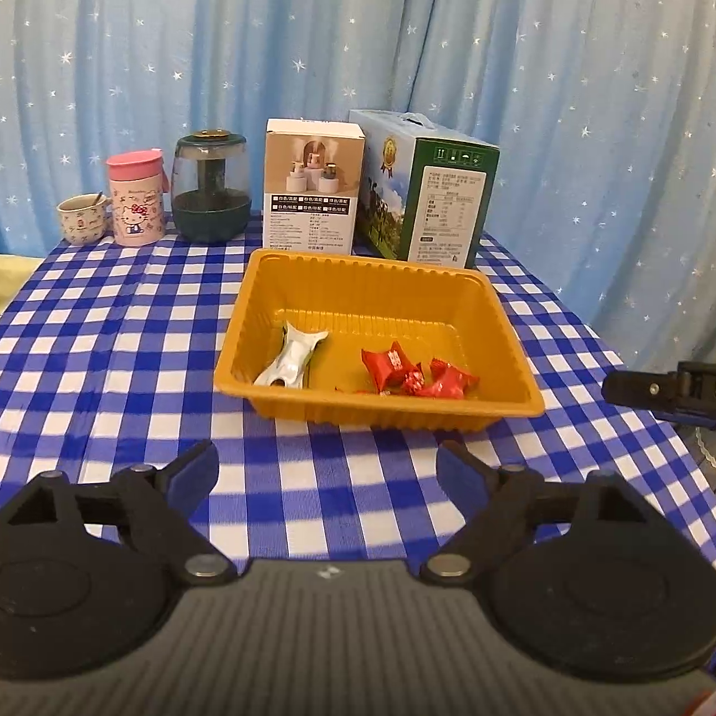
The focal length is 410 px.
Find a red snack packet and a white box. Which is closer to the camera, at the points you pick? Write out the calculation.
Red snack packet: pixel (387, 367), depth ≈ 38.1 cm
White box: pixel (312, 159), depth ≈ 51.7 cm
Comparison: 38.1 < 51.7
Closer to the camera: red snack packet
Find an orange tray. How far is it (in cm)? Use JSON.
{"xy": [448, 314], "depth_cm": 48.0}
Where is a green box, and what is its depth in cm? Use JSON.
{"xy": [426, 179], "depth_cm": 47.3}
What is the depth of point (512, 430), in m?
0.373
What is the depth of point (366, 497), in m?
0.309
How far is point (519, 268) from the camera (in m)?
0.643
